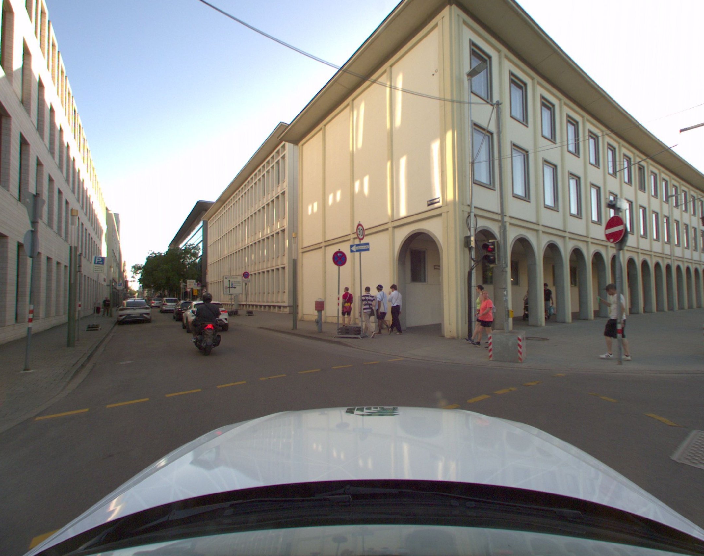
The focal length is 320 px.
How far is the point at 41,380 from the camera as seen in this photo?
6.24m

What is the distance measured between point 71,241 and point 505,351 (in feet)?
44.2

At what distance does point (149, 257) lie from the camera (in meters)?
69.1

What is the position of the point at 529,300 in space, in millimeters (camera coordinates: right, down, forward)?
(7671, 960, 13403)

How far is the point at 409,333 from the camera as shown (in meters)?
11.4

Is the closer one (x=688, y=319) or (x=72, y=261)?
(x=72, y=261)

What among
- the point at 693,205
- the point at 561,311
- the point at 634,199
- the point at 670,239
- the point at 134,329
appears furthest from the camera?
the point at 693,205

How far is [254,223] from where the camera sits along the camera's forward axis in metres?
34.9

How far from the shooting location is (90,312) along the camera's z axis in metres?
33.7

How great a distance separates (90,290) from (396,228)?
35.1 meters

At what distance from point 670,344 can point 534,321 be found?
16.6ft

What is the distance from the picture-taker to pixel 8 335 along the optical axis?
11.4m

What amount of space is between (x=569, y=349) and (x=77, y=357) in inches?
503

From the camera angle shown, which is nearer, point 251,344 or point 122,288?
point 251,344

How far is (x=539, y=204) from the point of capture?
43.9 ft

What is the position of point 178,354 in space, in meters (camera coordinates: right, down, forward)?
(-4.89, 2.14, 9.25)

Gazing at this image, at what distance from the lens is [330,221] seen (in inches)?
672

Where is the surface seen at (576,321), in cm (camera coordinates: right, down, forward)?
(1037, 201, 1421)

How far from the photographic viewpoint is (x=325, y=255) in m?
17.4

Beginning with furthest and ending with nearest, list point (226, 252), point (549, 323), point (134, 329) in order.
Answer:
point (226, 252) → point (134, 329) → point (549, 323)

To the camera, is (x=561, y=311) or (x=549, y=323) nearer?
(x=549, y=323)

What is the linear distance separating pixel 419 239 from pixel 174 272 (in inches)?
2591

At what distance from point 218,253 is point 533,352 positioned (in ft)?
162
